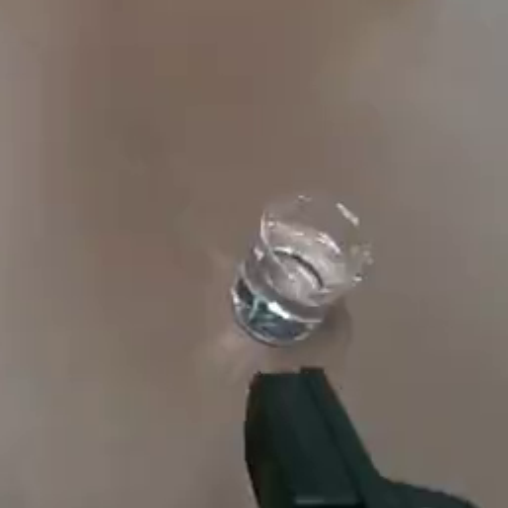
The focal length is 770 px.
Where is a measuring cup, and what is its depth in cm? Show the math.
Pixel: (303, 271)
Opposite edges: (250, 249), (347, 294)
Span in the image = √((347 − 250)² + (294 − 249)²) = 107 px
True span ≈ 4.8 cm
Depth = focal length × true span / span in the image = 770 × 4.8 / 107 = 34.5 cm
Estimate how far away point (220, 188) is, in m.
0.412
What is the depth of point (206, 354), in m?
0.347
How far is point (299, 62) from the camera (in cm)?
49.6
